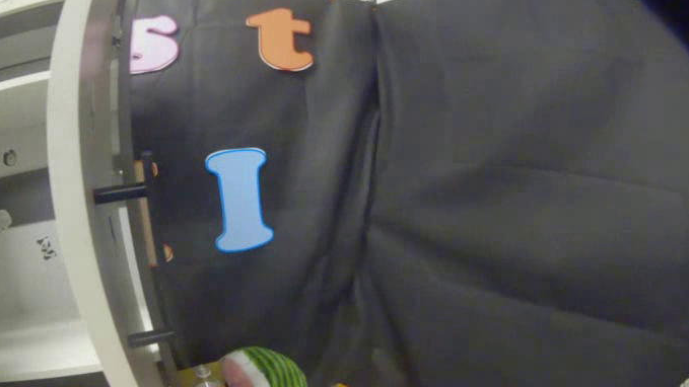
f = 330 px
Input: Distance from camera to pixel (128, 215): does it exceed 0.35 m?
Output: No
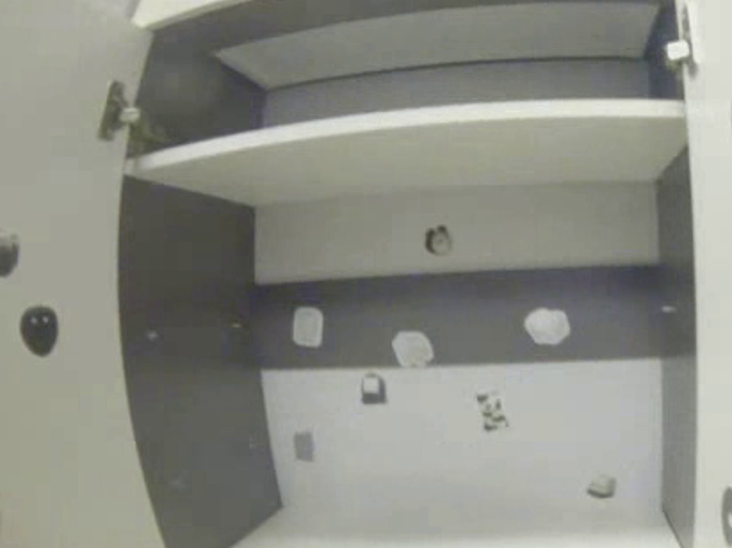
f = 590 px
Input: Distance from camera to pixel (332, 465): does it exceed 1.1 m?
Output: No
